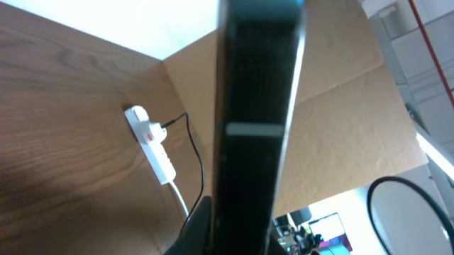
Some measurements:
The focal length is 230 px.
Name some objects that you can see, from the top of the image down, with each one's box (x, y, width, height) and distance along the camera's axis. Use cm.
brown cardboard box: [165, 0, 261, 215], 90.0 cm
white power plug: [125, 106, 51, 79], 55.3 cm

